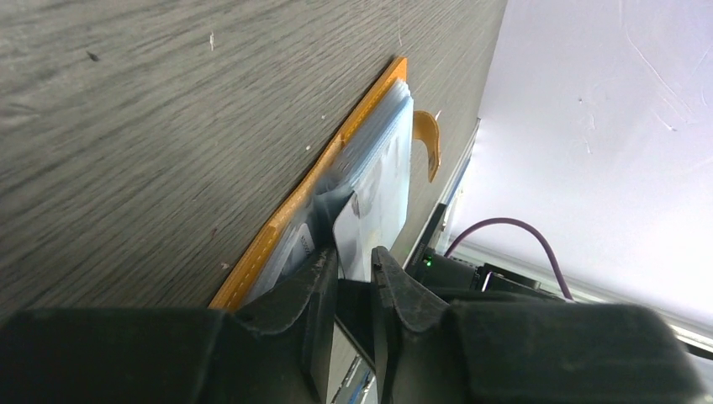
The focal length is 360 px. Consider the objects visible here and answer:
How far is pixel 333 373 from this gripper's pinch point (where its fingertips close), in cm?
13.8

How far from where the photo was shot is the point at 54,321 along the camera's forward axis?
33 mm

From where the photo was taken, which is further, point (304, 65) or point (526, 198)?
point (526, 198)

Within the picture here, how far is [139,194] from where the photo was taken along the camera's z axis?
0.218 ft

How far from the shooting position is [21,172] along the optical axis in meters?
0.049

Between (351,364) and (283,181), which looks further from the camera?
(351,364)

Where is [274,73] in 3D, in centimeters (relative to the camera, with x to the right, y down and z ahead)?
(-2.0, -3.3, 9.0)

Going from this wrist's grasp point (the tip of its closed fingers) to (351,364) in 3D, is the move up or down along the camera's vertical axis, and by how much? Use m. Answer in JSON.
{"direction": "down", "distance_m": 0.111}

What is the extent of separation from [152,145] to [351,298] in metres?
0.100

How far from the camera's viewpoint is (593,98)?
0.498 meters

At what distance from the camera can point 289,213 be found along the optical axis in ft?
0.379

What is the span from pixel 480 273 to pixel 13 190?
0.394 metres

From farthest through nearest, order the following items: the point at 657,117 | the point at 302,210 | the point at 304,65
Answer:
the point at 657,117 → the point at 302,210 → the point at 304,65

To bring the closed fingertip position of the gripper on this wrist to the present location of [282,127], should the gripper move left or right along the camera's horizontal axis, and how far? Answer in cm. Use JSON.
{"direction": "left", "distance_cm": 1.8}

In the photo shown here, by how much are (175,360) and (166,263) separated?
0.054m

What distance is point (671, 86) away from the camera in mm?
449

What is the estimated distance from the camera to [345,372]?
28.4 centimetres

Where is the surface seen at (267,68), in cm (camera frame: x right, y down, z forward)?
(-2.1, -3.3, 8.7)

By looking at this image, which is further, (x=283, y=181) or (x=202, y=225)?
(x=283, y=181)

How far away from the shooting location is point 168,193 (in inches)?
2.86

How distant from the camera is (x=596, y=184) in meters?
0.573

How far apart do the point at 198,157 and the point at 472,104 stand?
44.0 cm

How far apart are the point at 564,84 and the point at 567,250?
32.5 cm

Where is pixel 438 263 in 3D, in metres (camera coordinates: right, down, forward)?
(0.091, 0.065, 0.402)

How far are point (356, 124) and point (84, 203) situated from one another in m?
0.096

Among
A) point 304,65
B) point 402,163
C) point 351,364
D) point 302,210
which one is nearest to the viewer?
point 304,65

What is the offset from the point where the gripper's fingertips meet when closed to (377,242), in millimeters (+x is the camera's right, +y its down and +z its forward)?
(13, 1, 29)
